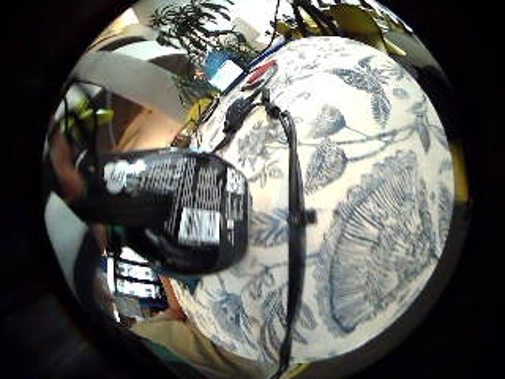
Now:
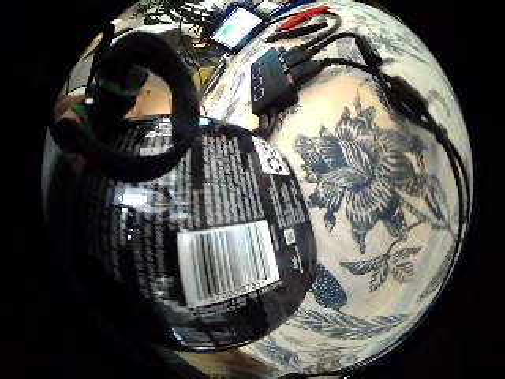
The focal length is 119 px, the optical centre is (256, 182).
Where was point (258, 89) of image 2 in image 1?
[227, 121]
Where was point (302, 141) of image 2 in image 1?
[239, 140]
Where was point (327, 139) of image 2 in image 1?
[246, 137]
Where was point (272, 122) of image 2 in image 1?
[230, 135]
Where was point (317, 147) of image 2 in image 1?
[242, 141]
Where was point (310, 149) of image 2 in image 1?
[241, 142]
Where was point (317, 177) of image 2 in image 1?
[241, 151]
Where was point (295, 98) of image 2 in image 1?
[240, 125]
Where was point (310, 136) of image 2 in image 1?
[241, 138]
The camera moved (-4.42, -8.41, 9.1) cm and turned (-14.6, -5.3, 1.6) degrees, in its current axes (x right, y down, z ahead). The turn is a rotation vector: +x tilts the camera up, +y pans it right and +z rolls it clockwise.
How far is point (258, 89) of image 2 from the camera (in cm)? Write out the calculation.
Same point in image 1: (227, 121)
Lens distortion: too large to triangulate
Depth ≈ 9.1 cm
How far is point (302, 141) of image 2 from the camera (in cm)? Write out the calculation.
Same point in image 1: (239, 140)
Lens distortion: small
Corrected for the turn = (239, 140) rotated by (14.6, 5.3, -1.6) degrees = (247, 103)
Shift in x = 247 - 302 = -55 px
Pixels from centre = 247 - 256 = -9 px
Depth = (focal length · move right - pixels from centre · move ahead) / shift = (119 · (-4.42) - (-9) · 9.1) / (-55) = (-525.98 - (-81.9)) / (-55) = -444.08 / (-55) = 8.1 cm
